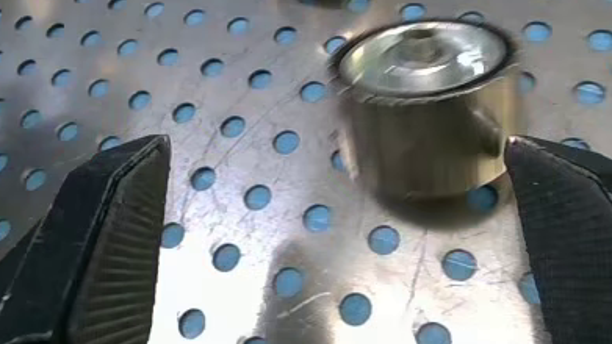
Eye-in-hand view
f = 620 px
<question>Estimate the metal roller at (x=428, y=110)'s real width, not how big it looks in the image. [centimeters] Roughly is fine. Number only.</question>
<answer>4</answer>
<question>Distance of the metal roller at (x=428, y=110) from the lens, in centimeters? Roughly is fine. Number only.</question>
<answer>12</answer>
